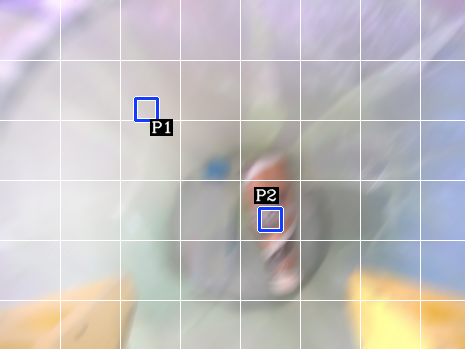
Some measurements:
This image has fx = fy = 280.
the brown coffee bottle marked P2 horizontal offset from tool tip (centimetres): right: 4.2
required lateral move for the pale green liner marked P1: left
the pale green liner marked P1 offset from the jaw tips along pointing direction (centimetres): 15.2
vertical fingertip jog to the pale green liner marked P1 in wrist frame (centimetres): up: 2.6
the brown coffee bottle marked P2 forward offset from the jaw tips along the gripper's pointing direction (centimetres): 21.9
